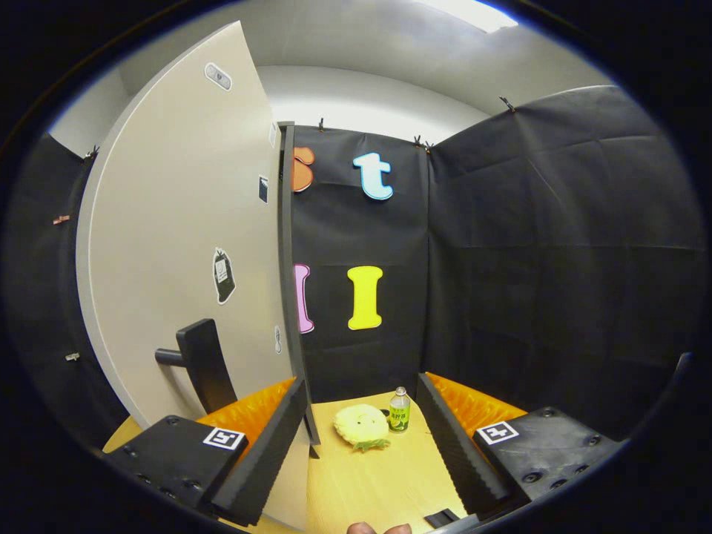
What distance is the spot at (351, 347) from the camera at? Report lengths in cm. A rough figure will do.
101 cm

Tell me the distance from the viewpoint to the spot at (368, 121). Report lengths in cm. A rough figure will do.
108 cm

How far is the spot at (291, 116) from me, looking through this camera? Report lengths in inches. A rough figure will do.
37 in

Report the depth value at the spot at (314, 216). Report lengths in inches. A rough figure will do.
37 in

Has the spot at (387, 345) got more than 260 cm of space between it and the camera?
No

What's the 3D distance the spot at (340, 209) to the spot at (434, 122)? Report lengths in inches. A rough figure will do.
39 in

